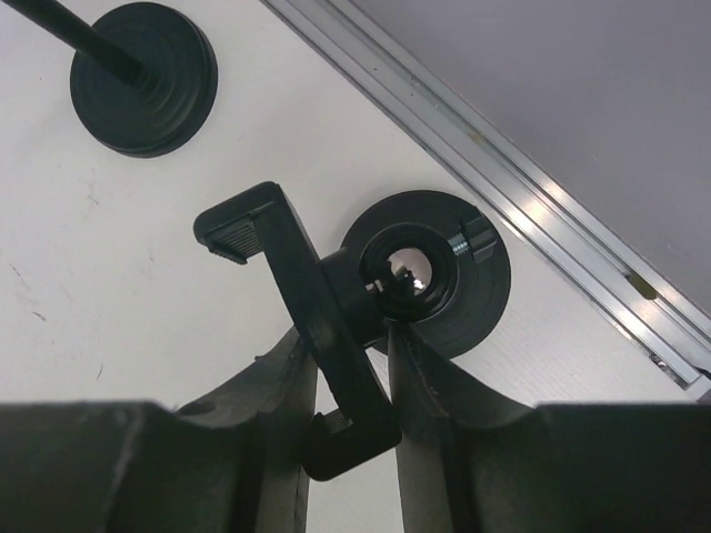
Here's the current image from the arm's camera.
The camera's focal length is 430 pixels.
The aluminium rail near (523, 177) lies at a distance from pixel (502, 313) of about 9.3 cm.
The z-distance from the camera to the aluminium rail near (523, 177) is 28.8 cm.
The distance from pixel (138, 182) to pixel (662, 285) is 37.1 cm.
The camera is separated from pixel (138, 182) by 32.9 cm.
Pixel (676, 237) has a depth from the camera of 25.5 cm.
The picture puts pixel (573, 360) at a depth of 27.4 cm.
